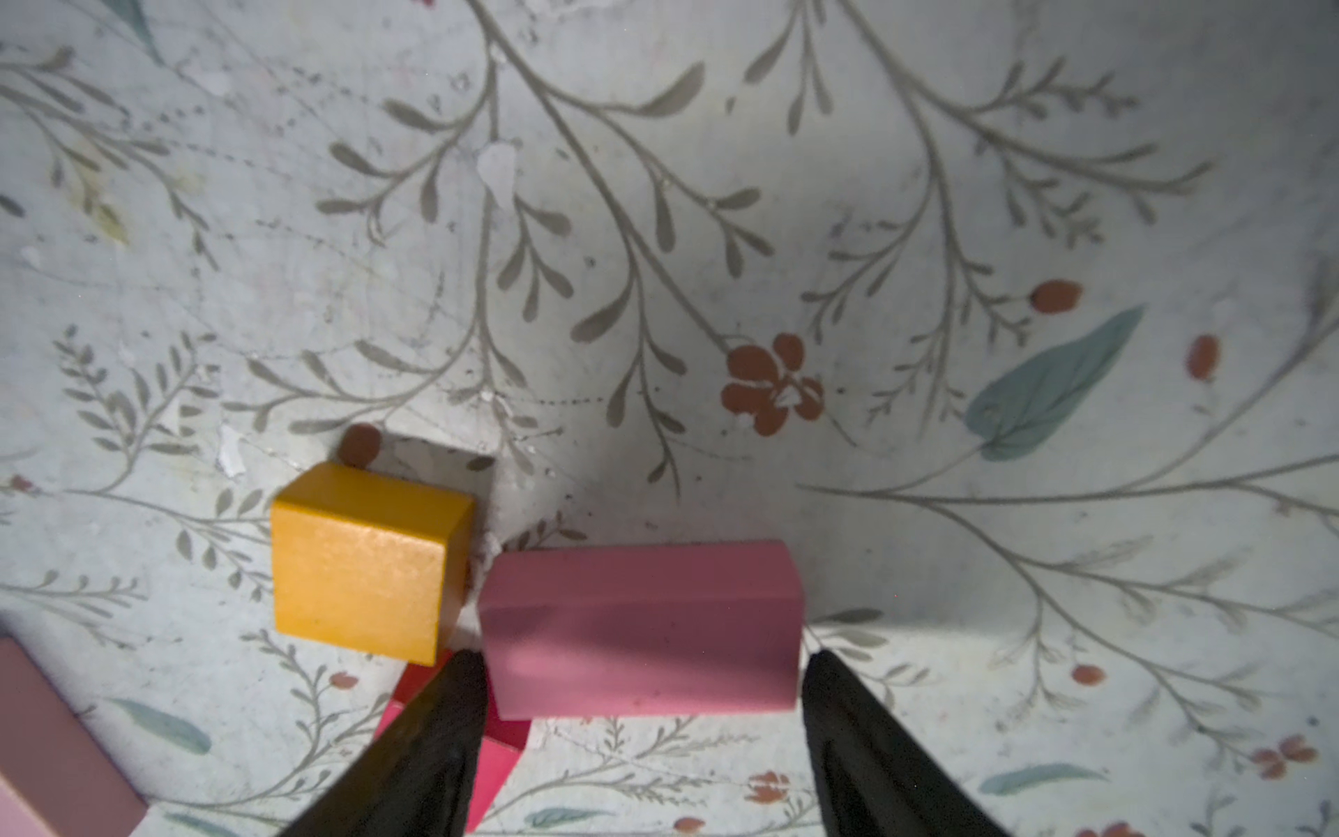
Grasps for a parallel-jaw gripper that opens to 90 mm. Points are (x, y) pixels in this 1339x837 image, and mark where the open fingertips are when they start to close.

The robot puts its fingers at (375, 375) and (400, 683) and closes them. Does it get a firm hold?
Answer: No

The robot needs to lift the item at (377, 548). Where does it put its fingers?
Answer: [[252, 518], [522, 577]]

